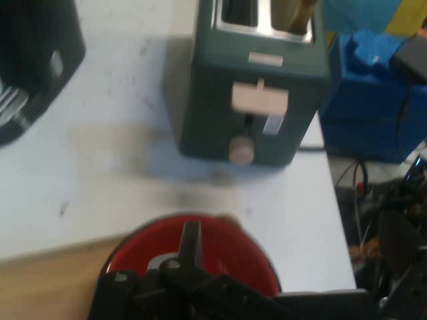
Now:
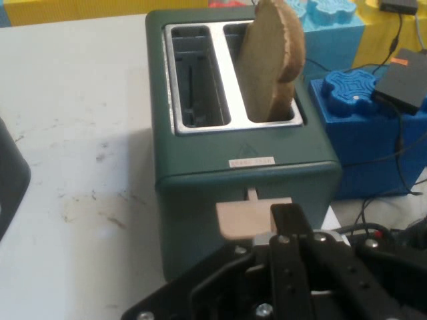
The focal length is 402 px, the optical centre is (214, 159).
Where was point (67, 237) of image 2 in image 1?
[109, 105]
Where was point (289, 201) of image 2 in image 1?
[286, 97]
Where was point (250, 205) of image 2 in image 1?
[256, 91]
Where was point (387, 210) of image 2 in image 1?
[378, 172]
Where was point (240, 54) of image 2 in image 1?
out of view
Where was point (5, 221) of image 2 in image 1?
[63, 82]
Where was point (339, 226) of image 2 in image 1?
[323, 145]
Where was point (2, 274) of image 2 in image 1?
[56, 120]
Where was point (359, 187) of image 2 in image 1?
[358, 146]
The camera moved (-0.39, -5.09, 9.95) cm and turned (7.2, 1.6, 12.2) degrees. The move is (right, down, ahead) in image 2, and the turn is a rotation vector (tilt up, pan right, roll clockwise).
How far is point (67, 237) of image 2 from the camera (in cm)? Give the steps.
In image 1: (109, 105)
Lens distortion: small
With the camera's turn undone = (109, 105) rotated by (-7.2, -1.6, -12.2) degrees = (94, 180)
Disparity in y = 180 - 237 = -57 px
Pixels from centre = 180 - 159 = 21 px
Depth = (focal length × move down - pixels from centre × move ahead) / disparity = (402 × (-5.09) - 21 × 9.95) / (-57) = (-2046.18 - 208.95) / (-57) = -2255.13 / (-57) = 39.6 cm
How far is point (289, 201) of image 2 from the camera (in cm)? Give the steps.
In image 1: (286, 97)
Lens distortion: small
With the camera's turn undone = (286, 97) rotated by (-7.2, -1.6, -12.2) degrees = (265, 135)
Disparity in y = 135 - 201 = -66 px
Pixels from centre = 135 - 159 = -24 px
Depth = (focal length × move down - pixels from centre × move ahead) / disparity = (402 × (-5.09) - (-24) × 9.95) / (-66) = (-2046.18 - (-238.8)) / (-66) = -1807.38 / (-66) = 27.4 cm
